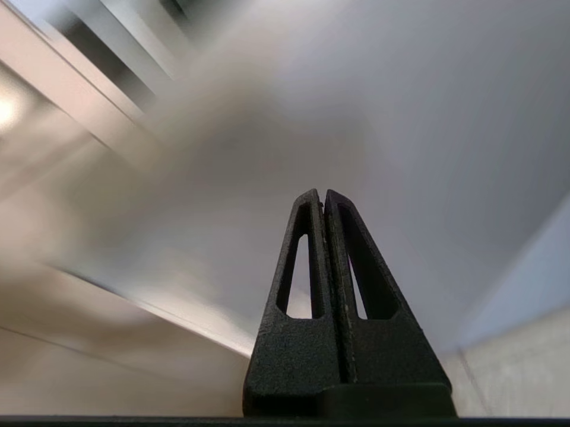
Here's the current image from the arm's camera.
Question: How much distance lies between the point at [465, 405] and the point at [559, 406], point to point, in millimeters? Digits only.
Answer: 217

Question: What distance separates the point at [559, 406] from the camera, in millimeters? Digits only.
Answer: 927

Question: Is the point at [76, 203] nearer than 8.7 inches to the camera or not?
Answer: nope

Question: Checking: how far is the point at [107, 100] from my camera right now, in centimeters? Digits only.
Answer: 43

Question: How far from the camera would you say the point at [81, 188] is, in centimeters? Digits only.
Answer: 51

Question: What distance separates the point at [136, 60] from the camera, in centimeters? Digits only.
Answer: 40

